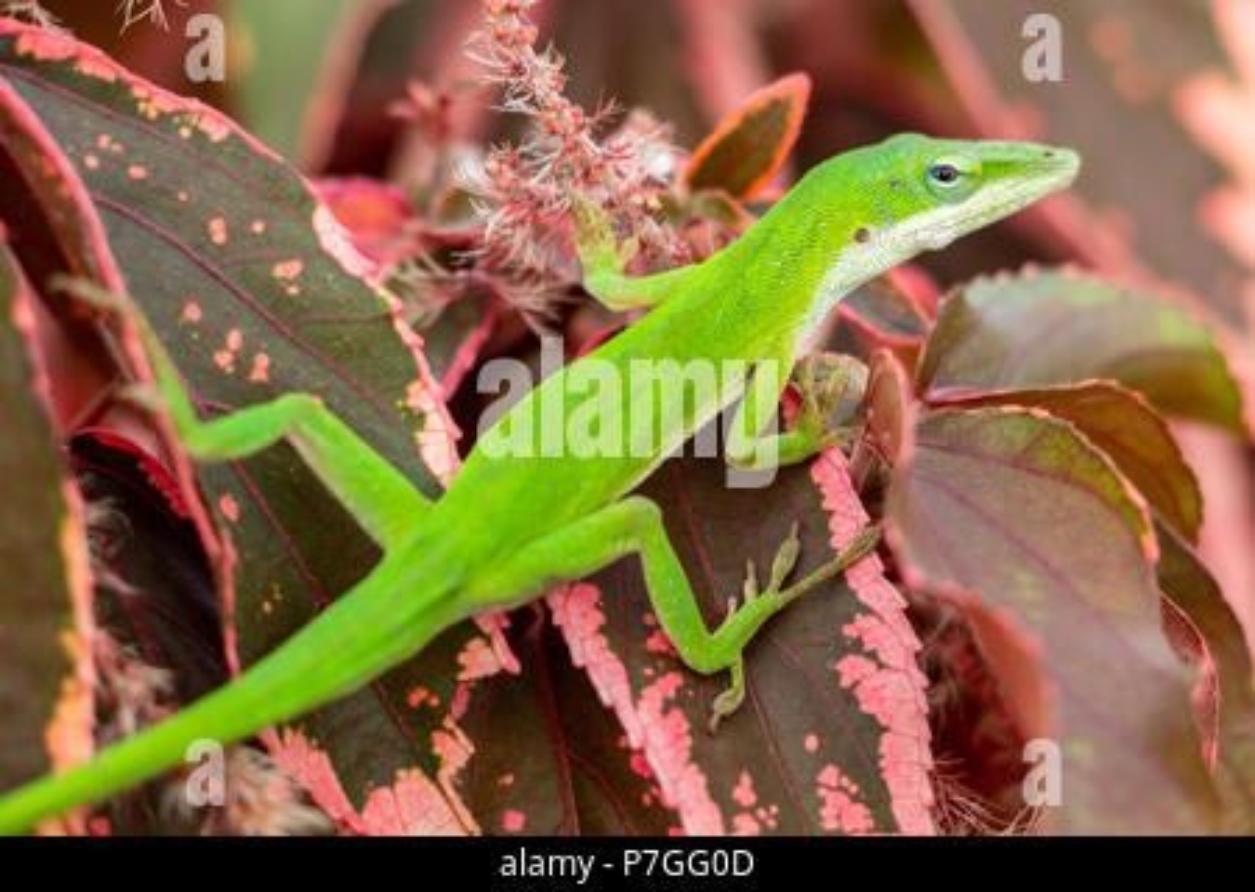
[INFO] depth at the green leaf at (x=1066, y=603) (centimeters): 14.5
